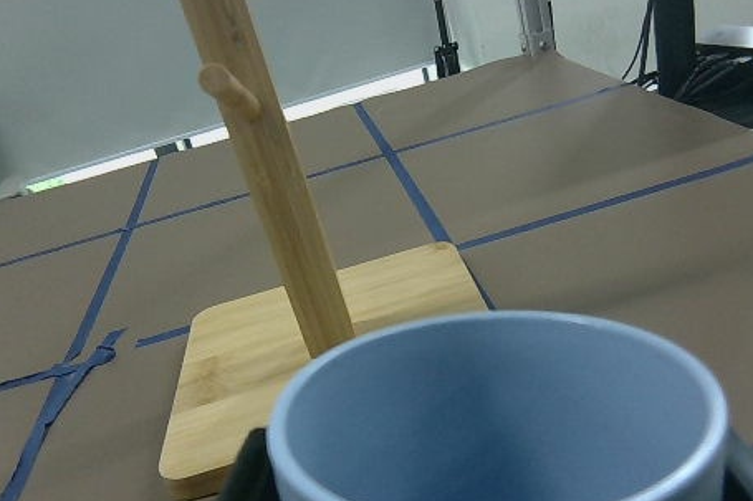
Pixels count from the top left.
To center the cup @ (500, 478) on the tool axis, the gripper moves 0.2cm to the right and 0.9cm down.
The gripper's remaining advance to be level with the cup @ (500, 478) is 0.6cm.
